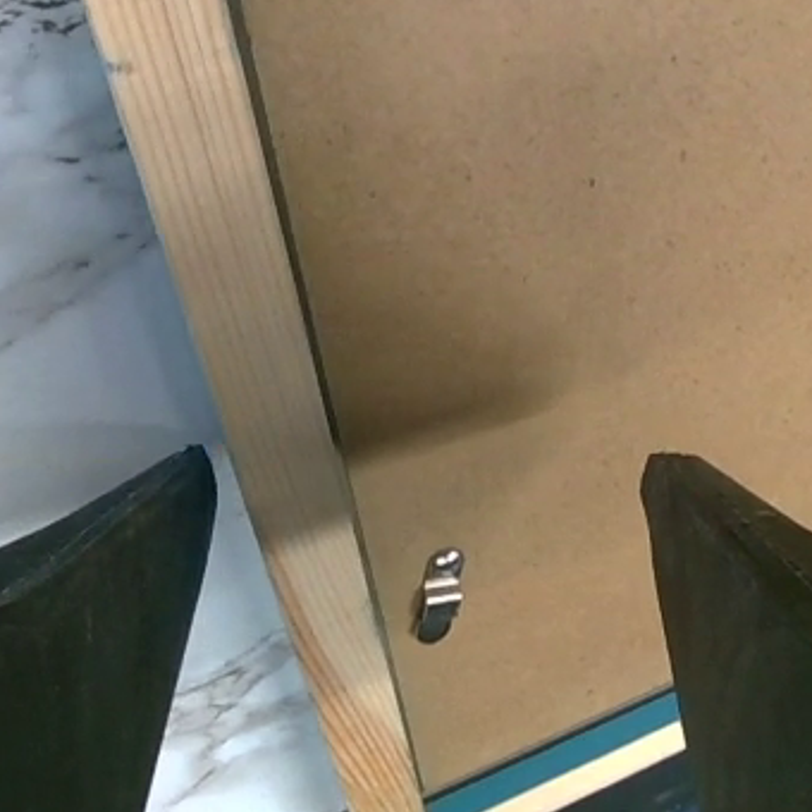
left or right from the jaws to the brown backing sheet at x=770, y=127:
right
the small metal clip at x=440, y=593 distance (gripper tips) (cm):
4
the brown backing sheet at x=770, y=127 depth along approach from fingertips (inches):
2
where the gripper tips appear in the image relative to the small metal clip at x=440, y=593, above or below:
above
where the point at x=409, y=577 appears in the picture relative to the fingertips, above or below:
below
